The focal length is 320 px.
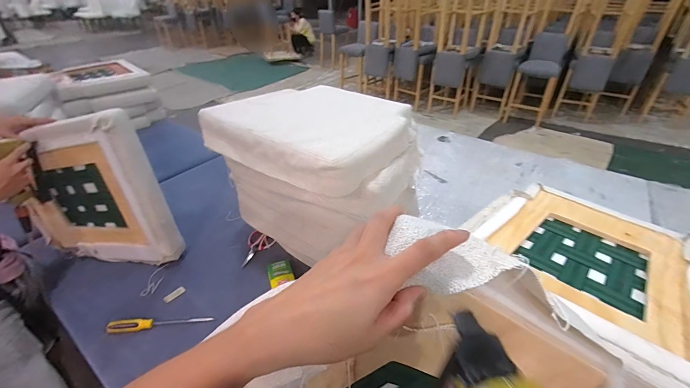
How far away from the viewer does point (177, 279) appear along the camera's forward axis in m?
1.088

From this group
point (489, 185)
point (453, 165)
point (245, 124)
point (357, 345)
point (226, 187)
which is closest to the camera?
point (357, 345)

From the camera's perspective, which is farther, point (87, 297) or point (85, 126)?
point (87, 297)

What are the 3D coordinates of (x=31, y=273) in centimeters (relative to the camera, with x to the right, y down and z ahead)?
(-98.3, 24.8, 100.4)

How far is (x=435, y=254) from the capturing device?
0.853 feet

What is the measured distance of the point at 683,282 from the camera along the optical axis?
25.66 inches

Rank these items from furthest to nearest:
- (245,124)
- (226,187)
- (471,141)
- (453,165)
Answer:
(471,141) → (453,165) → (226,187) → (245,124)

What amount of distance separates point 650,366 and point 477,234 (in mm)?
347

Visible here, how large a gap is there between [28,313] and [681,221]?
106.23 inches

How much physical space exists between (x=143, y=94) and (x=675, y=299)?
2524mm

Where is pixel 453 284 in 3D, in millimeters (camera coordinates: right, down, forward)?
(92, 77, 273)

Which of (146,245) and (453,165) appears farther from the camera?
(453,165)

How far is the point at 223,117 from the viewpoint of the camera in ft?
2.910

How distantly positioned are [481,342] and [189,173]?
1.708 m

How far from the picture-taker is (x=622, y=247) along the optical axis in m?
0.753

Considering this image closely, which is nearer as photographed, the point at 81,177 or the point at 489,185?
the point at 81,177

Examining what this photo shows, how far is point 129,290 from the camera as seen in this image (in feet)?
3.345

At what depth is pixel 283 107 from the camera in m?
0.955

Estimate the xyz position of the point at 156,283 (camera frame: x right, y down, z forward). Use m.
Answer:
(-0.621, 0.295, 1.055)

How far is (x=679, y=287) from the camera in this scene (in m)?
0.643

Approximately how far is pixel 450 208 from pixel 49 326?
1660mm

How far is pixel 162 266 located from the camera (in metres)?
1.112

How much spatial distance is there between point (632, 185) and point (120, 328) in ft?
8.111
